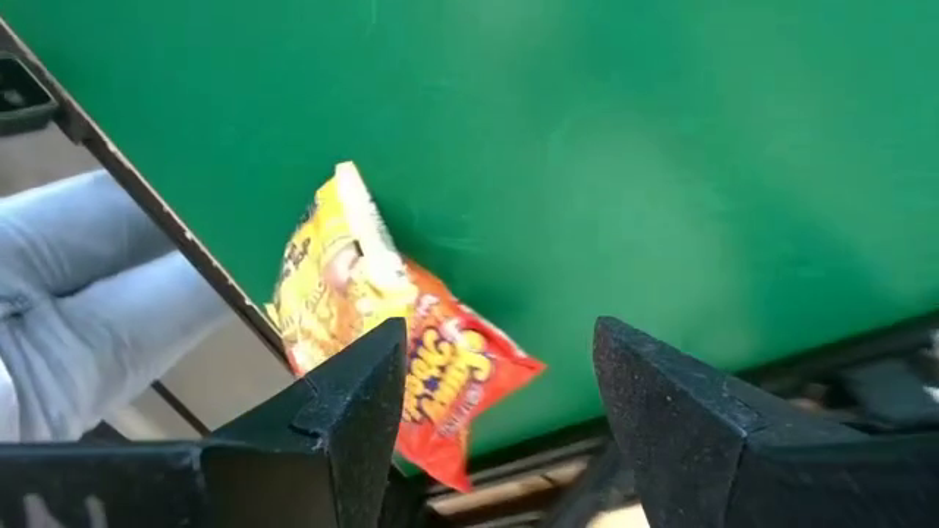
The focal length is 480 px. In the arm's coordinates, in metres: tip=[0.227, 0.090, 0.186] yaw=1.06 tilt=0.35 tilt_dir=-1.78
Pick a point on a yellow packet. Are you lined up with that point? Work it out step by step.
Yellow packet: at (344, 288)
Spot straight below the gripper: (595, 155)
Offset right in the picture ≈ -0.126 m
Offset up in the picture ≈ -0.071 m
Picture right, in the arm's axes = (cos(yaw), sin(yaw)) = (cos(1.06), sin(1.06)) = (0.489, 0.872)
Picture up, in the arm's axes = (-sin(yaw), cos(yaw)) = (-0.872, 0.489)
Move = offset right × picture right + offset up × picture up = -0.126 × (0.489, 0.872) + (-0.071) × (-0.872, 0.489) = (0.000, -0.145) m
Target = tip + move = (0.227, 0.090) + (0.000, -0.145) = (0.227, -0.055) m
Distance to move = √(0.000² + (-0.145)²) = 0.145 m
Lined up (within 0.02 m)? 0.145 ≥ 0.02, so no
